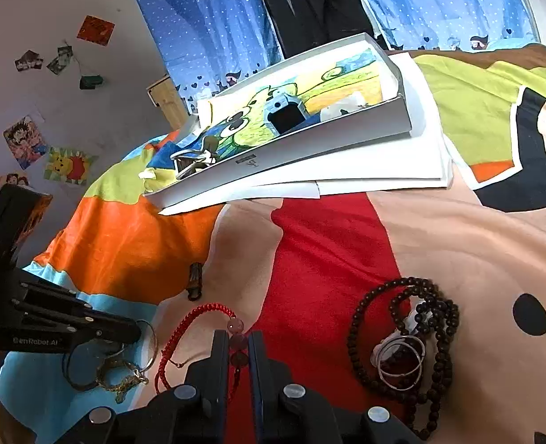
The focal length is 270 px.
1. Let me know the depth of the spot at (367, 412). Roughly is fine. Write numbers in words.
sixty-two millimetres
2. How far off is the spot at (384, 249) from whoever took this picture? Roughly is fine. Write numbers in words.
one hundred ninety-seven millimetres
3. Depth to the spot at (154, 378), please. Roughly is fine. Write numbers in words.
one hundred fifty-nine millimetres
4. Report the point-to-point distance between the spot at (424, 210) and the spot at (367, 412). Roughly is fine. Write numbers in words.
one hundred eighty millimetres
5. distance from camera to the spot at (424, 210)? Roughly is fine. Write numbers in words.
two hundred millimetres
